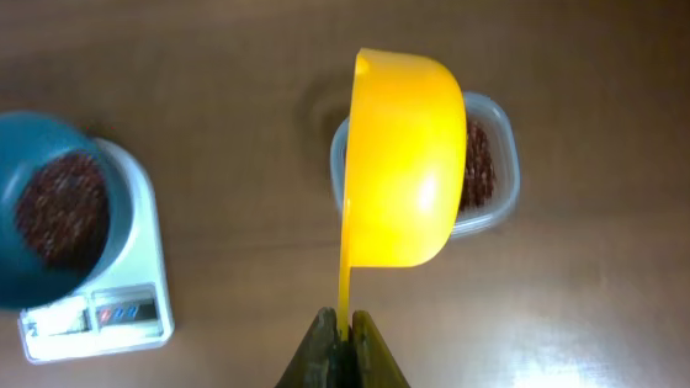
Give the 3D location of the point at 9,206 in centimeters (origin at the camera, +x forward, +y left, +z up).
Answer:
(39.7, 33.3, -1.2)

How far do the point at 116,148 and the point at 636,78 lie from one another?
55.4 cm

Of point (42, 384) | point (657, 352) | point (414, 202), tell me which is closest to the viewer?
point (414, 202)

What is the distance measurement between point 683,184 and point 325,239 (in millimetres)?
376

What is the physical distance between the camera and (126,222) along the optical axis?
1.219ft

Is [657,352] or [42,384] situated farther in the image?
[42,384]

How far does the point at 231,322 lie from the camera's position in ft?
1.404

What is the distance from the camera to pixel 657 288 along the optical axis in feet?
1.331

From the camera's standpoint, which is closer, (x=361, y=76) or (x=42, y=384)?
(x=361, y=76)

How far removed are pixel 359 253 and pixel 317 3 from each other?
0.406 meters

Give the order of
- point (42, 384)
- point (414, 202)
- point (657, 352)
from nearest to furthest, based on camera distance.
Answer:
1. point (414, 202)
2. point (657, 352)
3. point (42, 384)

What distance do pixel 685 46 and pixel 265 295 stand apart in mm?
518

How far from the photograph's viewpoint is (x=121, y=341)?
0.418 m

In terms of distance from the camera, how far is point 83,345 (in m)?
0.420

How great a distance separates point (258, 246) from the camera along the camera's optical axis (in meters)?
0.429

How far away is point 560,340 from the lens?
40.9 centimetres

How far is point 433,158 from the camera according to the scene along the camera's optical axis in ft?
0.325

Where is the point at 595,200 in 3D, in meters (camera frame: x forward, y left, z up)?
(0.412, -0.262, -0.006)

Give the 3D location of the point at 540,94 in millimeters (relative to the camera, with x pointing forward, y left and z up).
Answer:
(419, -208, 106)

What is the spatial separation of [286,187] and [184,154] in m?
0.119

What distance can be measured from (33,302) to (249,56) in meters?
0.309

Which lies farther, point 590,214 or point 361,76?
point 590,214

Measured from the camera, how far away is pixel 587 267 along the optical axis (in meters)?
0.410
